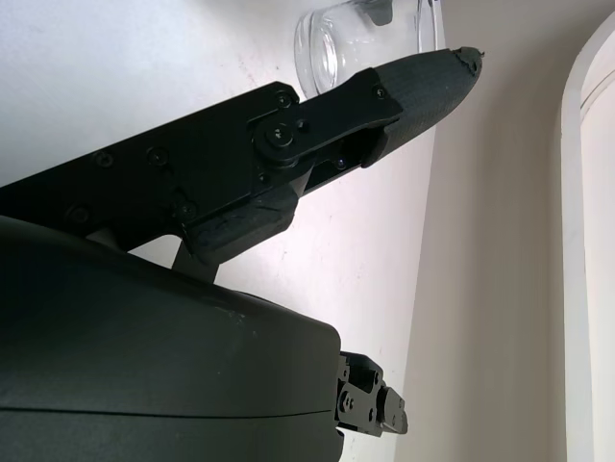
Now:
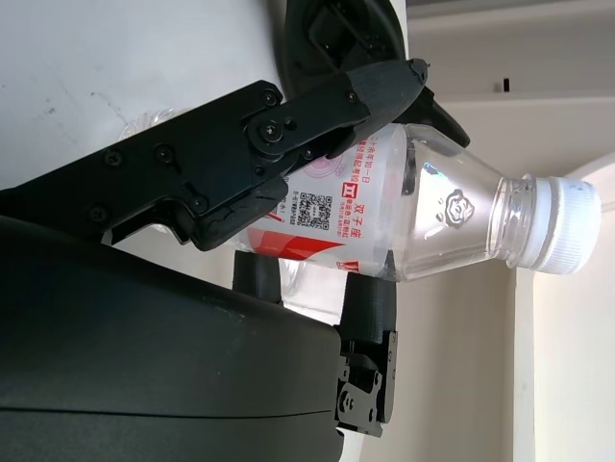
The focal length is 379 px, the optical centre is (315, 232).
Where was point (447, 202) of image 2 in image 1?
out of view
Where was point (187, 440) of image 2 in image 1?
on the gripper
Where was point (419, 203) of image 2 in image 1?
out of view
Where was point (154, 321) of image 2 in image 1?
on the gripper
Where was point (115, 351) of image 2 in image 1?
on the gripper
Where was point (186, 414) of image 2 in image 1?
on the gripper
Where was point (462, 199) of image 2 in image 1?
out of view
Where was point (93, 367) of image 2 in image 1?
on the gripper
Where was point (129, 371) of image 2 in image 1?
on the gripper
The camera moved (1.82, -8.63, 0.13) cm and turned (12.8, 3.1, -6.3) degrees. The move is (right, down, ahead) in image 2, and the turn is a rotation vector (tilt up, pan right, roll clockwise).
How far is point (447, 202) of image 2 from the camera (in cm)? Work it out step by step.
In image 1: out of view, so can't triangulate
Estimated depth ≈ 10.6 cm
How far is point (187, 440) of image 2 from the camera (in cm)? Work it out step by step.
In image 1: it moves with the camera, so can't triangulate
Estimated depth ≈ 6.2 cm
